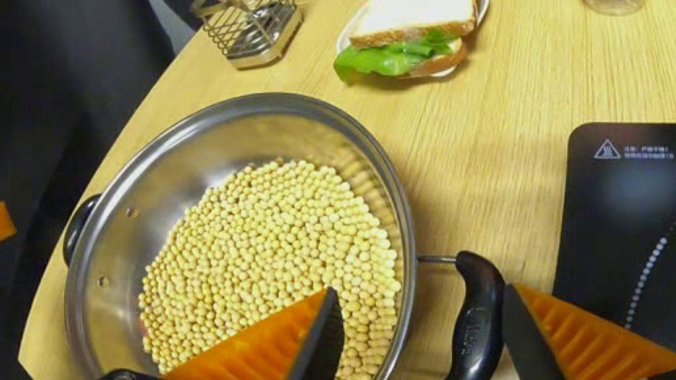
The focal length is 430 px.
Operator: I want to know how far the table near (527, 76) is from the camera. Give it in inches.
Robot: 11.6 in
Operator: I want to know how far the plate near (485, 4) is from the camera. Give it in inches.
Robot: 13.4 in
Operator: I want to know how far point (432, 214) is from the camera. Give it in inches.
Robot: 10.8 in
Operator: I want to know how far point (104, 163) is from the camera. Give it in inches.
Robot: 19.5 in
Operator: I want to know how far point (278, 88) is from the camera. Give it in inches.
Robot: 16.6 in
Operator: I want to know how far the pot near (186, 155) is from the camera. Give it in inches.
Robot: 12.6 in
